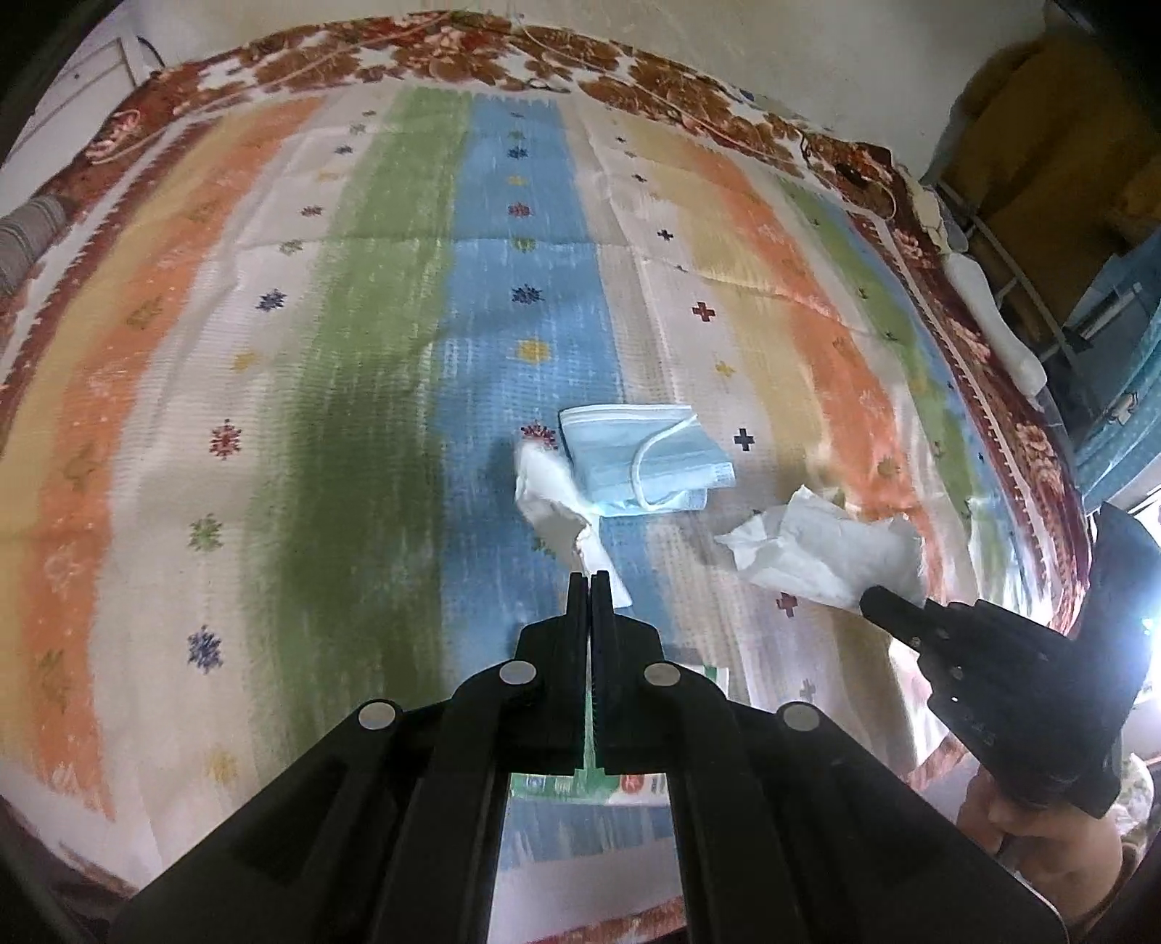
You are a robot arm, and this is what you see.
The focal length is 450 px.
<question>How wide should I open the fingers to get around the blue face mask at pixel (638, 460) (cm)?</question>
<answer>9.1cm.</answer>
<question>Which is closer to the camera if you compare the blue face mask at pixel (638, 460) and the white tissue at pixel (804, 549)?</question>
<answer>The white tissue.</answer>
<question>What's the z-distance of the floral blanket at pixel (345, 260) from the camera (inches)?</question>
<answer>10.5in.</answer>
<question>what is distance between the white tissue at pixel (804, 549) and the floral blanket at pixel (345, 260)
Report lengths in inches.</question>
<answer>13.9in.</answer>
